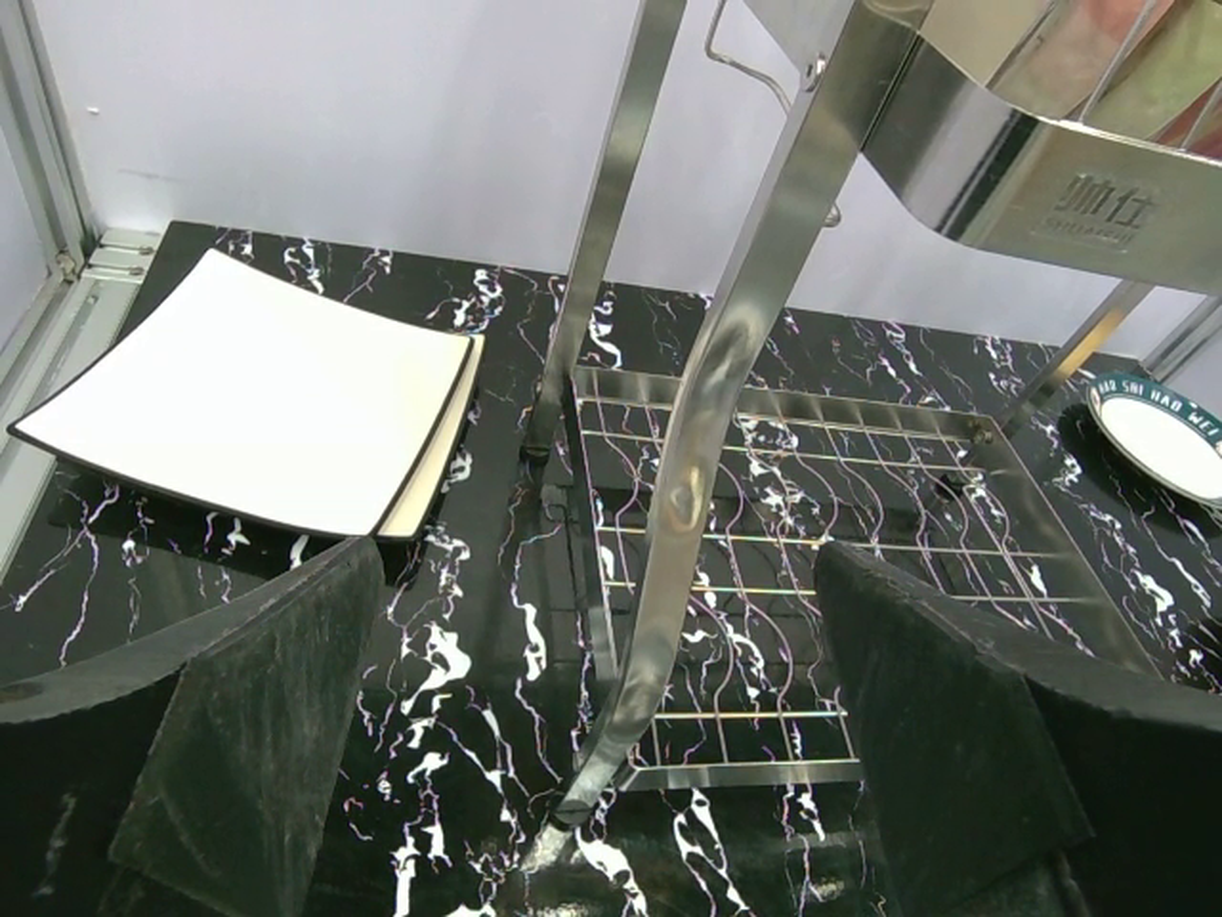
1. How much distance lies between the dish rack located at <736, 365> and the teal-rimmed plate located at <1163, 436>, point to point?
0.814 m.
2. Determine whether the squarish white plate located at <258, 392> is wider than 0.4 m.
Nope.
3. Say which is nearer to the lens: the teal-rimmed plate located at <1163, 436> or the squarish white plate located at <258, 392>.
The squarish white plate.
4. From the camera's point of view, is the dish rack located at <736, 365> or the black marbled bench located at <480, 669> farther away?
The black marbled bench.
